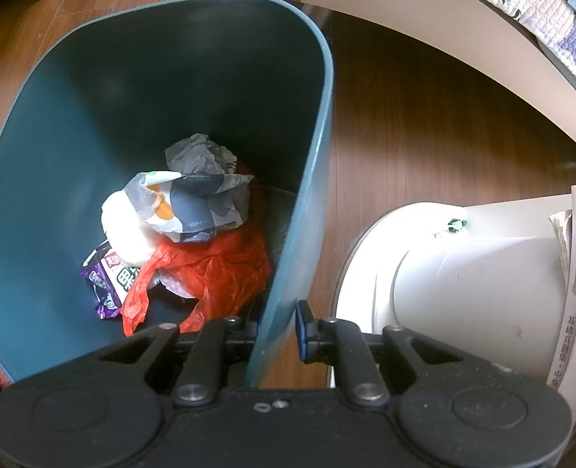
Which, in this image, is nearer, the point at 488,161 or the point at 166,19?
the point at 166,19

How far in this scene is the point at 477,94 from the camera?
1.803 feet

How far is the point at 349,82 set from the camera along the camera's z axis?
0.440 m

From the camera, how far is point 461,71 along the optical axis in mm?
530

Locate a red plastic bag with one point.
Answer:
(207, 276)

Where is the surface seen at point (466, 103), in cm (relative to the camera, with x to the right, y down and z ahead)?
(39.9, -28.9, 53.4)

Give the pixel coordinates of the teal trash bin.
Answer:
(87, 163)

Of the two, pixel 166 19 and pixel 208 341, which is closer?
pixel 208 341

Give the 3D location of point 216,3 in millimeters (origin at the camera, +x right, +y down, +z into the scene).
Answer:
(-35, -115, 113)

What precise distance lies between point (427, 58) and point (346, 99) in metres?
0.259

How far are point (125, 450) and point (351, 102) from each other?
1.612 feet

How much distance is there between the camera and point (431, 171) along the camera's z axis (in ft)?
1.613

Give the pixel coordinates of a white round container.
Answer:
(467, 276)

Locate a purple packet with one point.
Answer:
[105, 279]

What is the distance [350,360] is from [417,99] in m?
0.550

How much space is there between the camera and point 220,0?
11.1cm

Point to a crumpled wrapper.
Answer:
[192, 203]

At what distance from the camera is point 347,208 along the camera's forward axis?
436 mm

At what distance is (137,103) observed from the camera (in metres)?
0.200

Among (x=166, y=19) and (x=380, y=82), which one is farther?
(x=380, y=82)

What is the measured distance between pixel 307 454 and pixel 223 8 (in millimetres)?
172

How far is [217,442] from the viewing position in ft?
0.141
